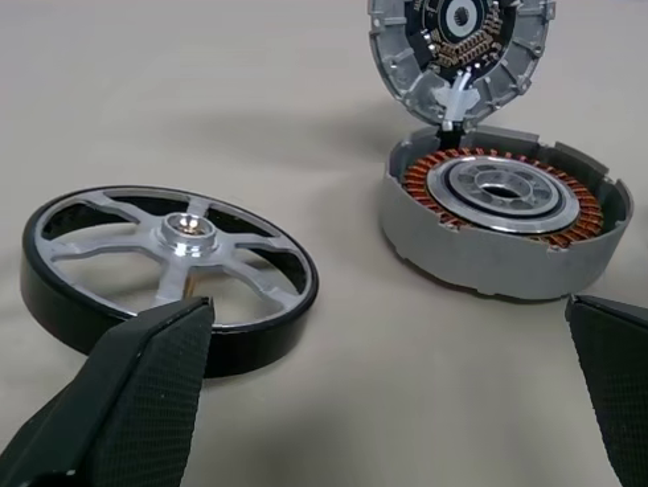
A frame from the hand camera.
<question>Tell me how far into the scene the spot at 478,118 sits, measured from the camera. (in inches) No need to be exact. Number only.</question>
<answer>9</answer>
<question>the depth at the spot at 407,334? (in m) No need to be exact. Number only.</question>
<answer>0.17</answer>
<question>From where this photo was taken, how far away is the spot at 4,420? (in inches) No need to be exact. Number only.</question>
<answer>5</answer>
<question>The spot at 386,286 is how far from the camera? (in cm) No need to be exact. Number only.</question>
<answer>19</answer>
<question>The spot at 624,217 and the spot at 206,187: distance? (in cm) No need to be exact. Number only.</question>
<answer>17</answer>
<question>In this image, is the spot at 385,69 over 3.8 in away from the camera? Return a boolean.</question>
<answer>true</answer>
